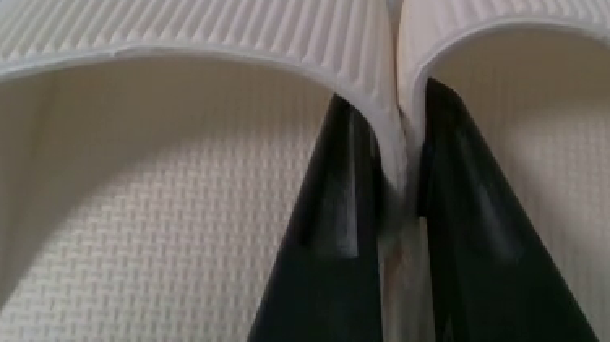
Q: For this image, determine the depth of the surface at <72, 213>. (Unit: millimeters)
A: 133
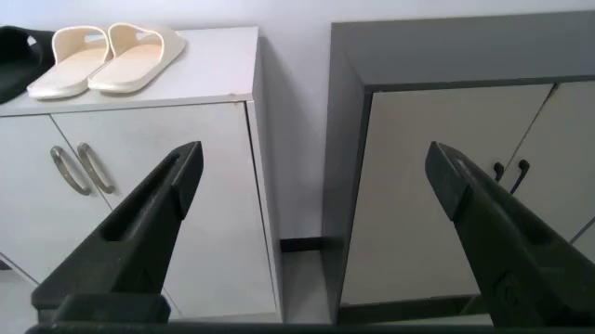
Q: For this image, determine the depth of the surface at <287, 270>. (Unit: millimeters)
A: 1112
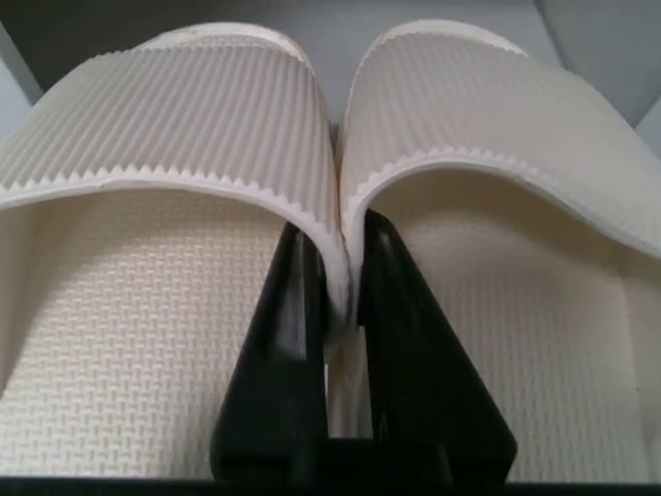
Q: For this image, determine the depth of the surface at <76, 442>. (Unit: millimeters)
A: 112
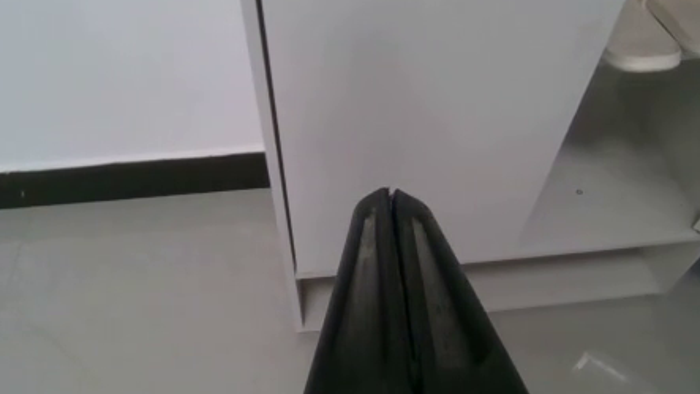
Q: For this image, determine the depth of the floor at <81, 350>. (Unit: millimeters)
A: 696
